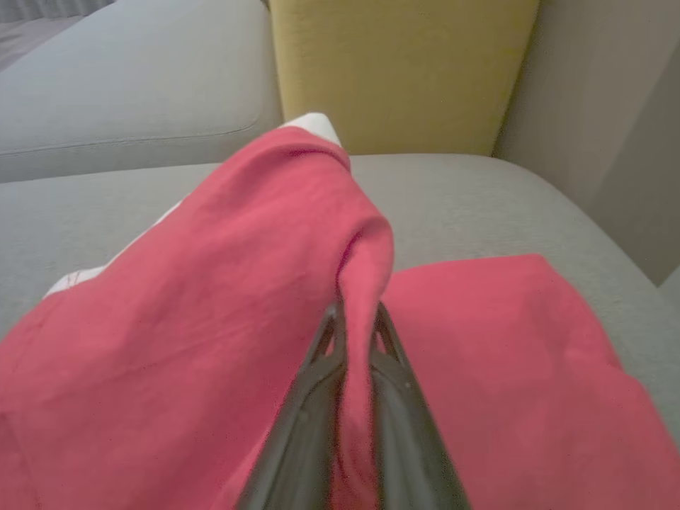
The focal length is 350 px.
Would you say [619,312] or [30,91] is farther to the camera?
[30,91]

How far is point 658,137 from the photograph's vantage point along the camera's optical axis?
0.33m

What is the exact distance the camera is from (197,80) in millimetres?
620

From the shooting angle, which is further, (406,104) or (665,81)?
(406,104)

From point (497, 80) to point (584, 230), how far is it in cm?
25.0

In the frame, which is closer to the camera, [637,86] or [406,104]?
[637,86]

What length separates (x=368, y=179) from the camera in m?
0.36

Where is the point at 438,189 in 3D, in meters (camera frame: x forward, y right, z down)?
(0.350, 0.098, -0.065)

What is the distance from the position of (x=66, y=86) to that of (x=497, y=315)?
2.321 ft

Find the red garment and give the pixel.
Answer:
[180,319]

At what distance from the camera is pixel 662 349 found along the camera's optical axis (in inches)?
7.83

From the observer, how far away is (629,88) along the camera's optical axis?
33.0 centimetres

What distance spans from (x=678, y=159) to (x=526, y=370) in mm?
340

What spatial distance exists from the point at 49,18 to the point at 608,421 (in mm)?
4160

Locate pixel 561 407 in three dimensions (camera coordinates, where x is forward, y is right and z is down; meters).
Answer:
(0.159, 0.108, 0.074)

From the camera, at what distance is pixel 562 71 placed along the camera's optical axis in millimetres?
404

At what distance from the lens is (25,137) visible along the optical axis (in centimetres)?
48.8

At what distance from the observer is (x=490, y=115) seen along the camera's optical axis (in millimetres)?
481
